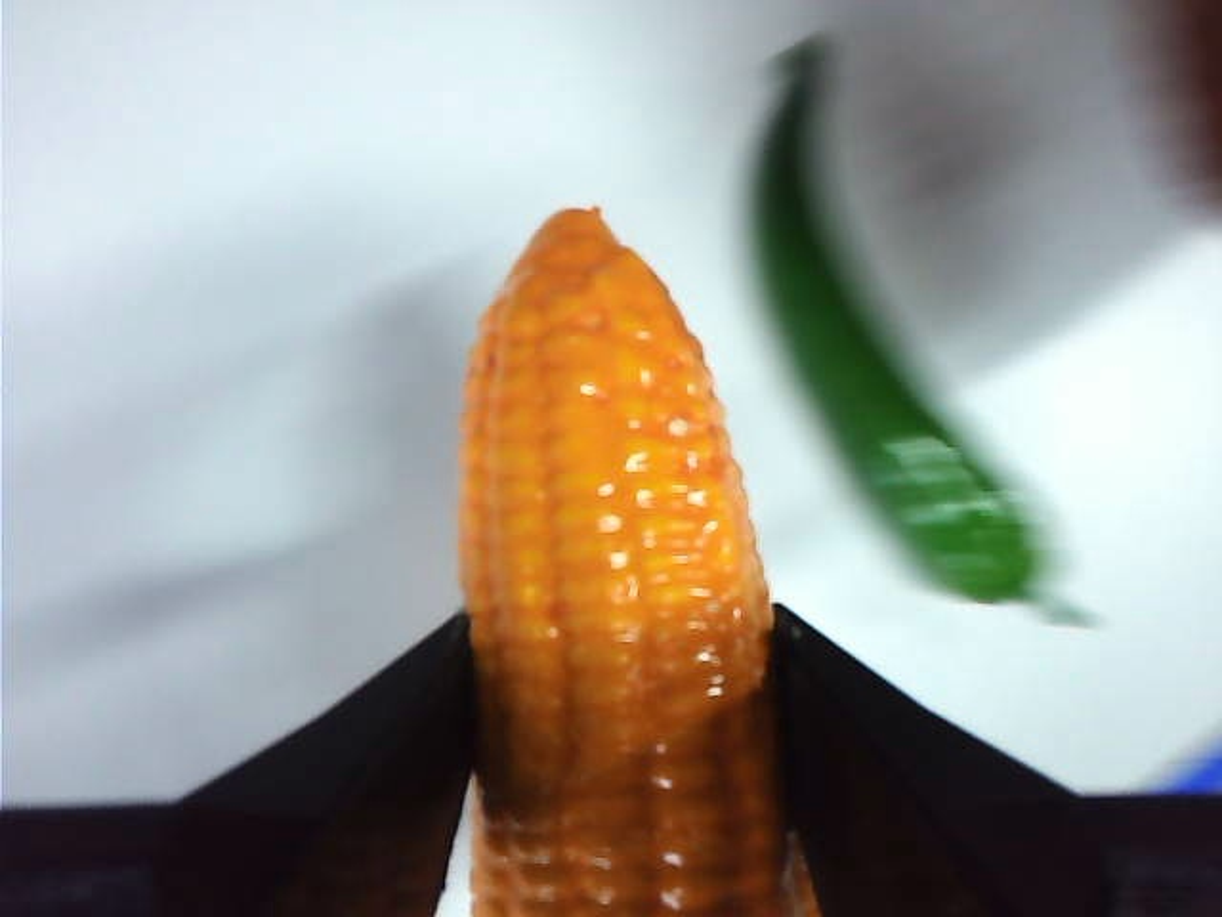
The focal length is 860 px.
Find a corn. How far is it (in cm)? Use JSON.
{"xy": [611, 631], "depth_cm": 10.4}
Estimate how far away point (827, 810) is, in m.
0.10
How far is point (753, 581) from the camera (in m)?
0.12
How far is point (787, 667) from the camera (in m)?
0.11
